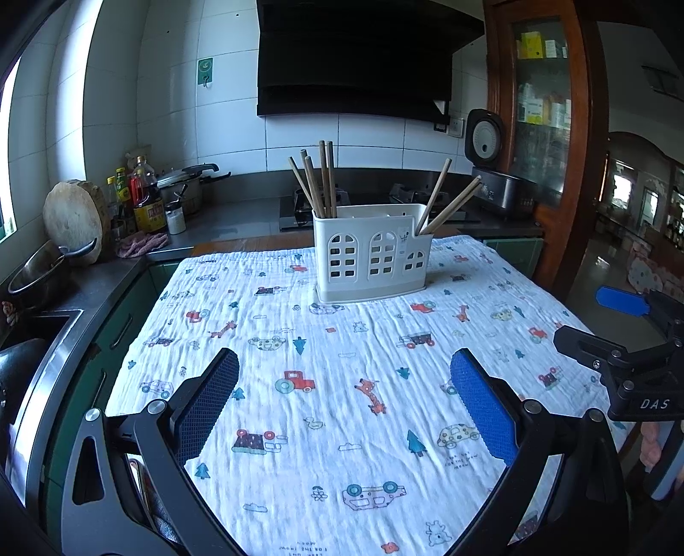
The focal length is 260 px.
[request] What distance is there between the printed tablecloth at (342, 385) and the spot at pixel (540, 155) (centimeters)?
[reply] ~139.5 centimeters
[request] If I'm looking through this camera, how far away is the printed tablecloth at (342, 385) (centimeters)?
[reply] ~29.0 centimeters
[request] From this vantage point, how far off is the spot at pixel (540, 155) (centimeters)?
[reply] ~95.3 centimeters
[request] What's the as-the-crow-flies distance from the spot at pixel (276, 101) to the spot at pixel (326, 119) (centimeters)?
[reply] ~25.1 centimeters
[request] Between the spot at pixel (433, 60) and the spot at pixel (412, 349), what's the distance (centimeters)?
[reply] ~128.2 centimeters
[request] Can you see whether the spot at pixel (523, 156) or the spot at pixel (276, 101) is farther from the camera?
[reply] The spot at pixel (523, 156)
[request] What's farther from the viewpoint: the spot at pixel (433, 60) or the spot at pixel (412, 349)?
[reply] The spot at pixel (433, 60)
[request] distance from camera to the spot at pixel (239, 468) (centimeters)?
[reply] ~18.8 centimeters
